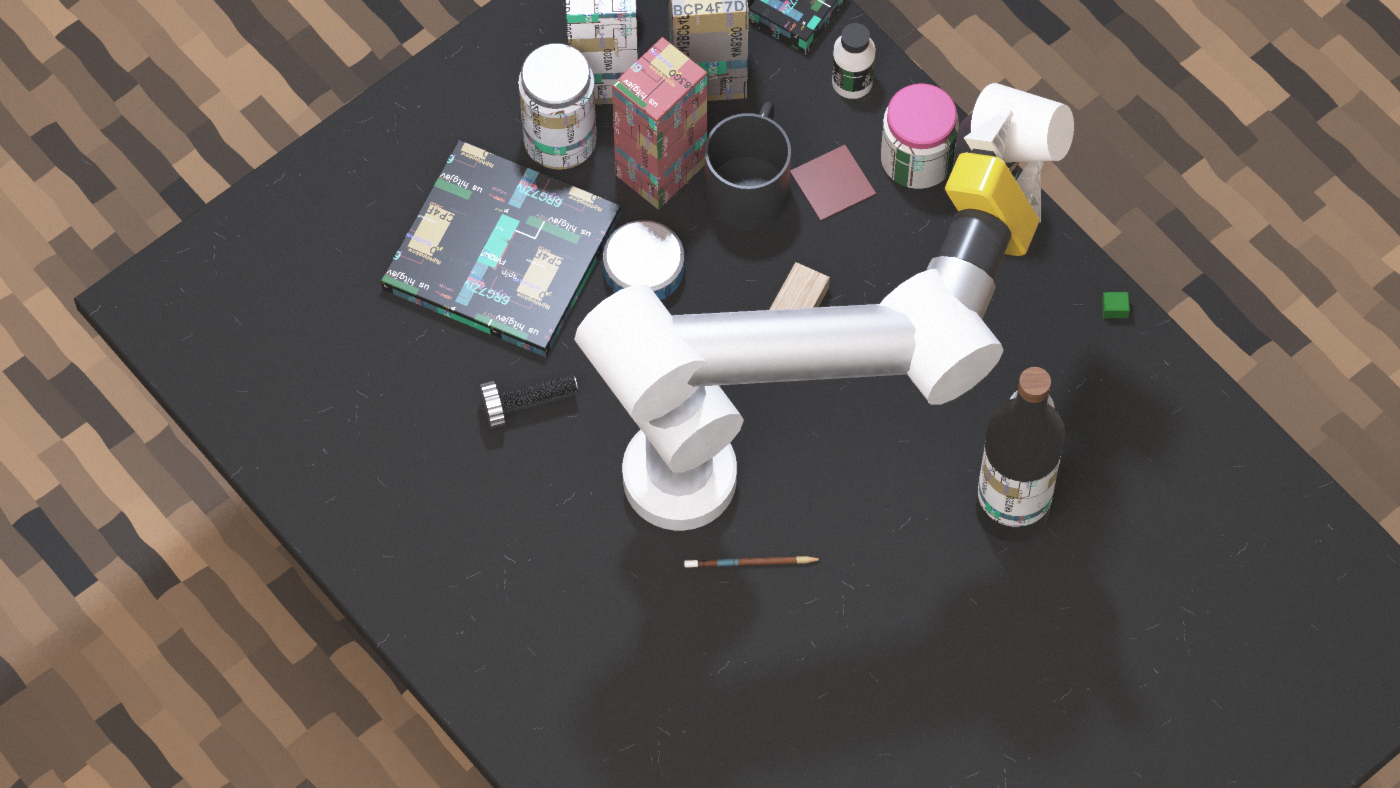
Of the jar located at [919, 136] and the spot at [1295, 86], nearest the camera position is the jar located at [919, 136].
Of the spot at [1190, 57] and the can located at [644, 258], nearest the camera position is the can located at [644, 258].
The spot at [411, 613] appears at a camera distance of three hundred ninety-two centimetres.
The spot at [239, 211] sits four hundred twelve centimetres from the camera.
